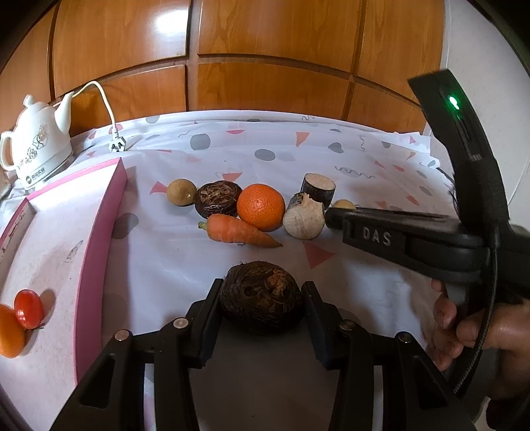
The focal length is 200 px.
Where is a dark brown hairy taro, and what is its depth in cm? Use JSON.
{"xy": [261, 305], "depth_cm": 9.2}
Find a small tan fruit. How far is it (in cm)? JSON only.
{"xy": [180, 192], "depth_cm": 16.9}
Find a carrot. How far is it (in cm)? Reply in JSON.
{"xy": [238, 232], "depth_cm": 14.6}
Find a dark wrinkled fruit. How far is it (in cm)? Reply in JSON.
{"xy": [218, 198], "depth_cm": 16.3}
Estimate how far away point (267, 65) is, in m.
0.331
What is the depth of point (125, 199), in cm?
17.5
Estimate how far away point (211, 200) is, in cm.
16.1
